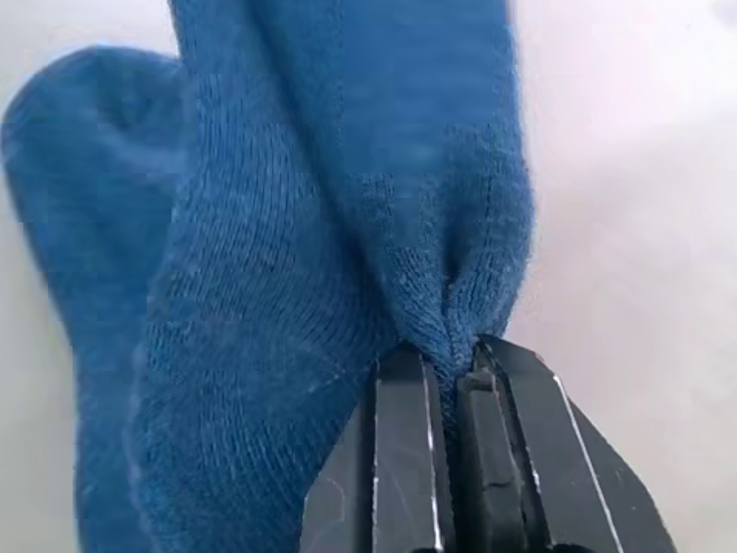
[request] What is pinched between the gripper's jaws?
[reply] Part of a blue knitted fabric item is between the jaws.
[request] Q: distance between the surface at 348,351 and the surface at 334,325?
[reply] 0.5 centimeters
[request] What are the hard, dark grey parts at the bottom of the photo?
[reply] Gripper jaws
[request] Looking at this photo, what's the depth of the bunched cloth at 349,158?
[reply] 10.3 centimeters
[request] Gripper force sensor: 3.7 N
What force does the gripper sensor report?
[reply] The gripper force sensor reports 3.7 N.
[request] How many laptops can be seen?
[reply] None
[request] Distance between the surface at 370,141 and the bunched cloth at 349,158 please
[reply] 0.5 centimeters
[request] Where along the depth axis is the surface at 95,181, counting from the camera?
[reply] 14.9 centimeters
